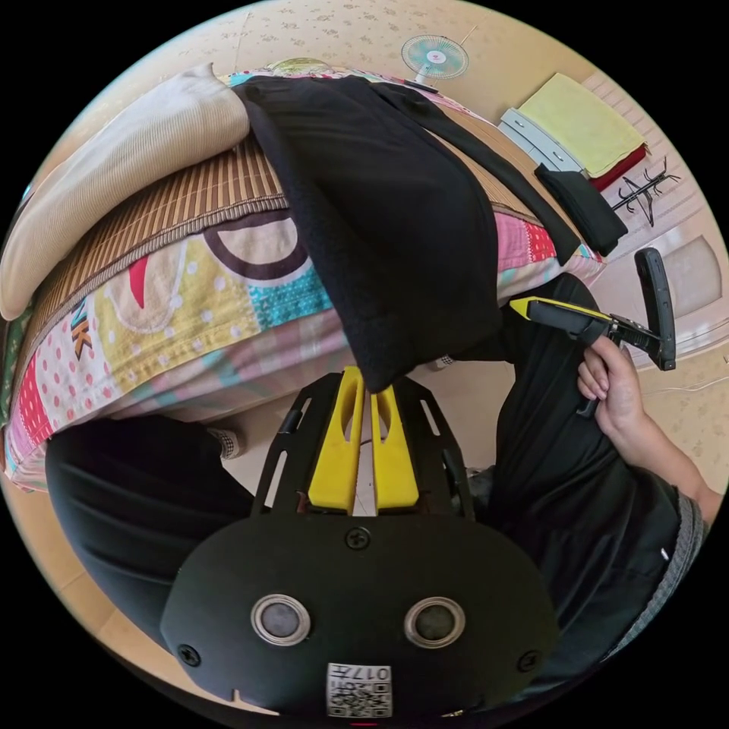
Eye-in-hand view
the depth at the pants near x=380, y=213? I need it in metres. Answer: 0.145m
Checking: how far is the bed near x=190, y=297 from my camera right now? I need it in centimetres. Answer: 10.9cm
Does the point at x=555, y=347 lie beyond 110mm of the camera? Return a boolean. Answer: true
